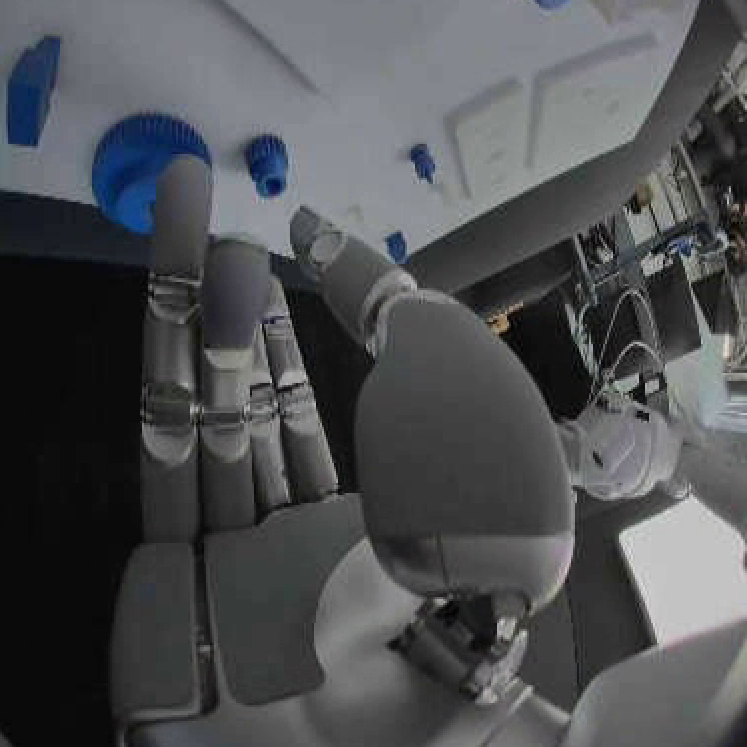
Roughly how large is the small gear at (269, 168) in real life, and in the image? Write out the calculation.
Physical span ≈ 2.7 cm
Opposite edges: (259, 135), (278, 194)
Span in pixels = √((278 - 259)² + (194 - 135)²) = 62 px
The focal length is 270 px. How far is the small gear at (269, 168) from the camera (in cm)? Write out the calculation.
Depth = focal length · physical span / span in pixels = 270 · 2.7 / 62 = 11.8 cm
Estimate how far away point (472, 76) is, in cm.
10.7
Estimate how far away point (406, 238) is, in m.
0.278
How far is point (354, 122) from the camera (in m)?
0.126
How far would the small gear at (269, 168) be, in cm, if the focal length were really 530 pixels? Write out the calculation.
Depth = focal length · physical span / span in pixels = 530 · 2.7 / 62 = 23.1 cm
